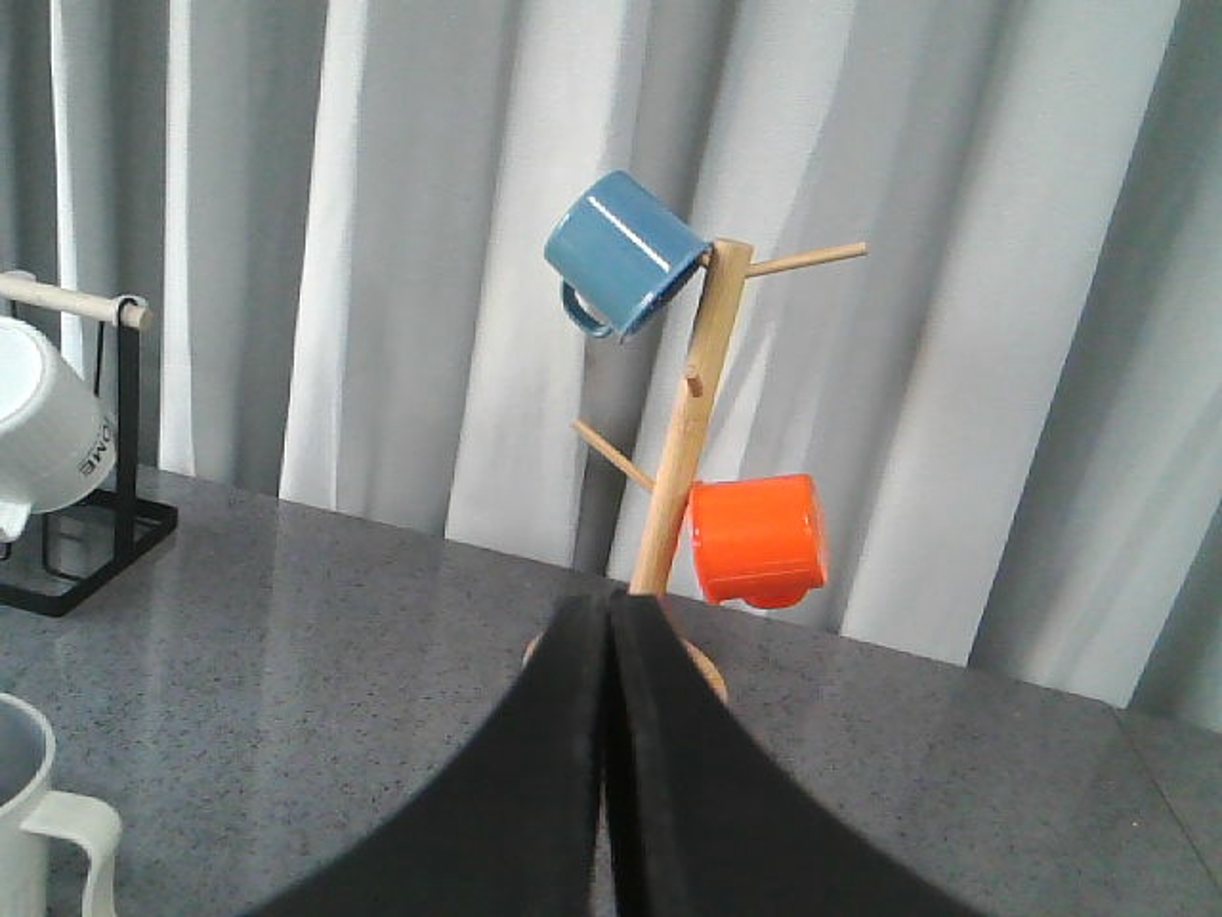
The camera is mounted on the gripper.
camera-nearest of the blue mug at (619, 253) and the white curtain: the blue mug
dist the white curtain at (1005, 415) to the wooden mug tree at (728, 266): 25.1 centimetres
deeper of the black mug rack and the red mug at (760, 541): the black mug rack
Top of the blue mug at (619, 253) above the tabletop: 29.8 centimetres
